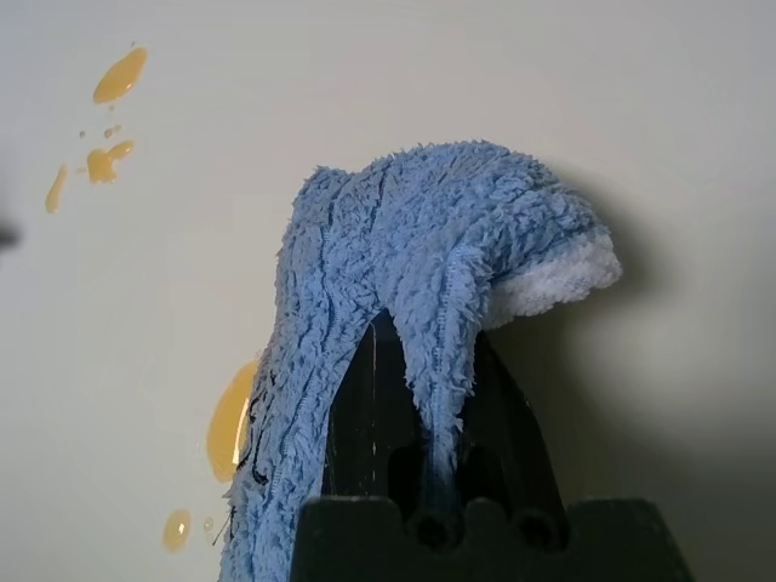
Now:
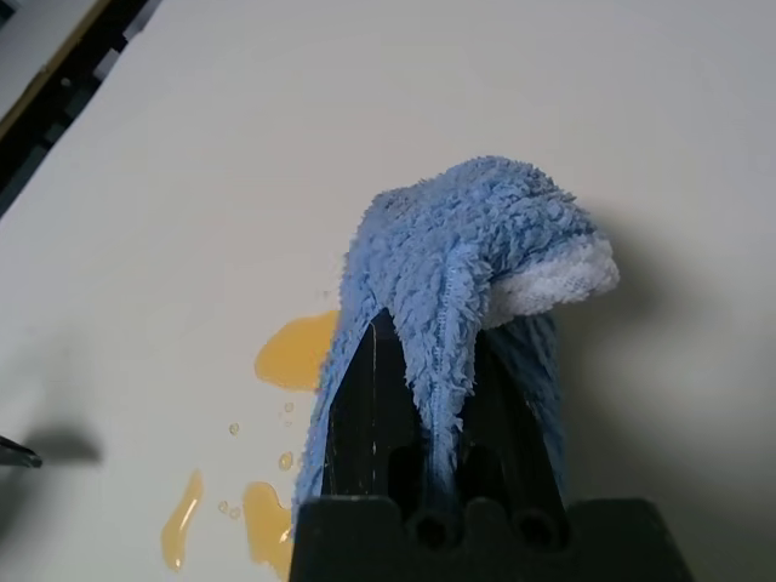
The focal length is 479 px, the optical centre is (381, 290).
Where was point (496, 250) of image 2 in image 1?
moved
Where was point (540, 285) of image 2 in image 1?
moved
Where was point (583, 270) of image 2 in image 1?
moved
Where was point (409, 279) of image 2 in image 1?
moved
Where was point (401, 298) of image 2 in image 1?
moved
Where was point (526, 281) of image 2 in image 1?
moved
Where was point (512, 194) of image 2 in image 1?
moved
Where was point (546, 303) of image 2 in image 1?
on the gripper
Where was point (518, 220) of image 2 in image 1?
moved
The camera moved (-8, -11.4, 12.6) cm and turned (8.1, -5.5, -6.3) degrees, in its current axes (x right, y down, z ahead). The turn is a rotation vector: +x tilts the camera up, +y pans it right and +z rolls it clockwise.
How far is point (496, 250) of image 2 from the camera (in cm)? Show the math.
Same point in image 1: it moved, so can't triangulate
Depth ≈ 9.6 cm
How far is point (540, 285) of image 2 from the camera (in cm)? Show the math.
Same point in image 1: it moved, so can't triangulate
Depth ≈ 10.0 cm
